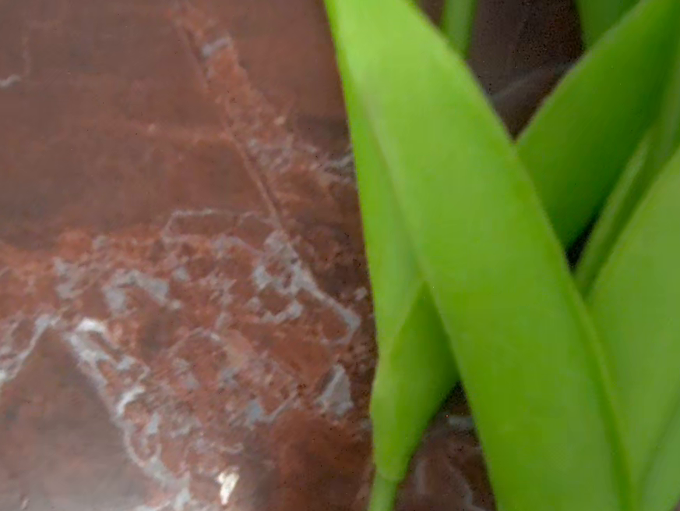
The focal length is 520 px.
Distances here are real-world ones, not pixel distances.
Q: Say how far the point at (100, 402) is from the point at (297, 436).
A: It's about 1.6 in.
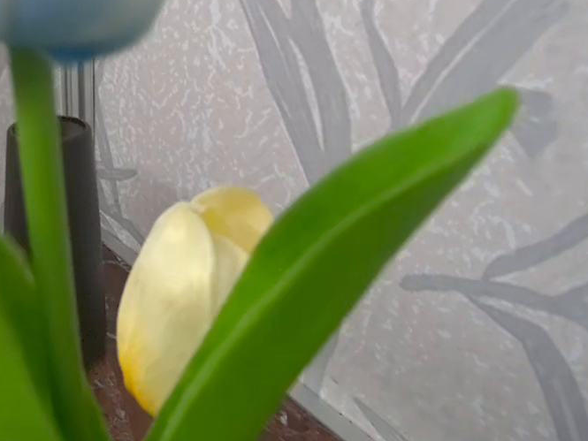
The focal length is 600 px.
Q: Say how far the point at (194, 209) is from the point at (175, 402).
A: It's about 1.5 in.
